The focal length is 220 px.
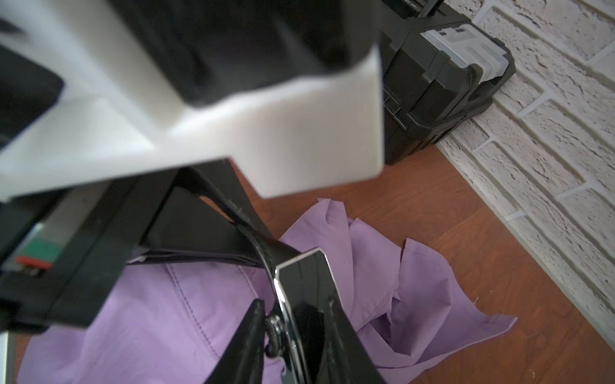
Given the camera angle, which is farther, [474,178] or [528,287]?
[474,178]

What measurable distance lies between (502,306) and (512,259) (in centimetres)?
9.2

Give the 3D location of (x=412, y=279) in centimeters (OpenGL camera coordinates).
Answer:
(17.4, -12.8, -32.5)

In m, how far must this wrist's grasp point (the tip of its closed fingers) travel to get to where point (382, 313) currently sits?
0.25

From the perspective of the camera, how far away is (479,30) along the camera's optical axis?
0.35 metres

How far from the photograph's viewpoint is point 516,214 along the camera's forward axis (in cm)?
42.0

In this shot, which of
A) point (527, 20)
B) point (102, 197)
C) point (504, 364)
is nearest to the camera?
point (102, 197)

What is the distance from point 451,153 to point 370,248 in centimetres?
32.4

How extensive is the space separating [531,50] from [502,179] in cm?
20.7

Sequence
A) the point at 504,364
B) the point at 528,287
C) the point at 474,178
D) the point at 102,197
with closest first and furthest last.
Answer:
the point at 102,197 < the point at 504,364 < the point at 528,287 < the point at 474,178

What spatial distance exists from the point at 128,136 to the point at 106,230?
1.36 inches

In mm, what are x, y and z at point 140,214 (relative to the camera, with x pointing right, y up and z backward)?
(-49, -8, -67)

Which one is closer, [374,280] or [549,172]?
[374,280]

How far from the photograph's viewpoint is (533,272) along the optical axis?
0.38m

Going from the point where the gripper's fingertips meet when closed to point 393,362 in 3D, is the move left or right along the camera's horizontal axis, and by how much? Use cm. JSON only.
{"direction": "right", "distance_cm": 11.3}

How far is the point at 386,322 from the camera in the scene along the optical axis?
29.0cm

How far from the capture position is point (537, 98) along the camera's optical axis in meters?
0.35

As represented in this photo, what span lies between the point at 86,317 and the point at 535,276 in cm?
57.5

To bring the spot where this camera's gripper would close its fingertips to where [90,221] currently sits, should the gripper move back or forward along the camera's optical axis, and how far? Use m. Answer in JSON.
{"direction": "back", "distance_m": 0.035}

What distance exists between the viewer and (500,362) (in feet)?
0.98

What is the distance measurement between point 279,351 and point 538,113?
0.52 metres

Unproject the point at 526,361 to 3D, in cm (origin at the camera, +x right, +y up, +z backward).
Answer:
(32.4, -22.8, -30.5)

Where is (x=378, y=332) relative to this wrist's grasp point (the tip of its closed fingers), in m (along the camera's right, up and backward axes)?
(0.101, -0.124, -0.187)

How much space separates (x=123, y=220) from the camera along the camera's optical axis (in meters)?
0.06

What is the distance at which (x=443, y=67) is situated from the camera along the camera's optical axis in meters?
0.29

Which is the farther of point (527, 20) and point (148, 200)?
point (527, 20)

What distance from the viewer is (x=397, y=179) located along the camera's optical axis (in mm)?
417
